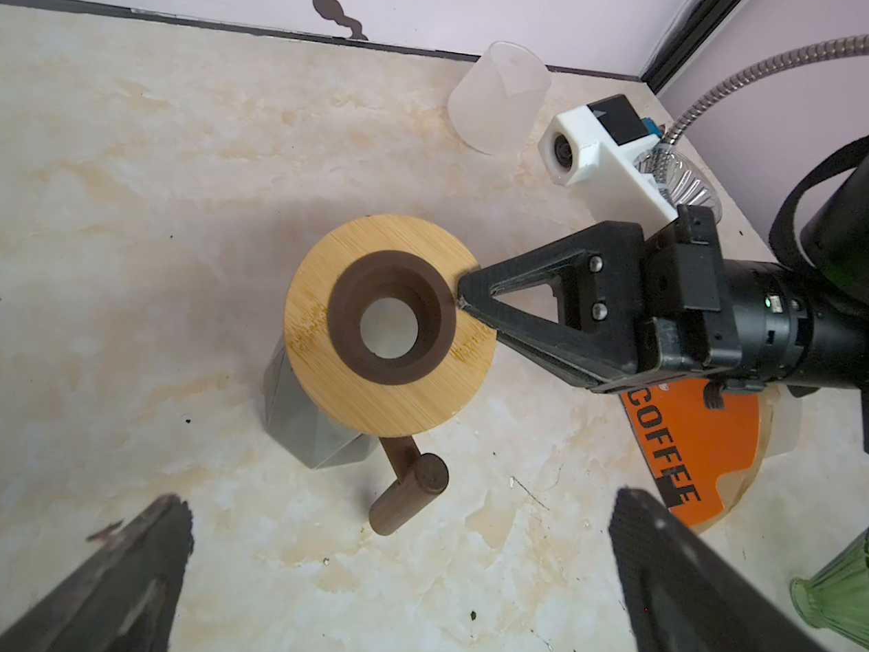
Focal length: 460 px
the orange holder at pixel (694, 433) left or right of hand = right
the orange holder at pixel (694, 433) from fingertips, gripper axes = 0.233 m right, then 0.185 m down, then 0.198 m forward
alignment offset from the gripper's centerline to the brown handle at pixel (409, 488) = 0.008 m right, then 0.114 m down
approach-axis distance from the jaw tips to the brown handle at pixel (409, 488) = 0.099 m
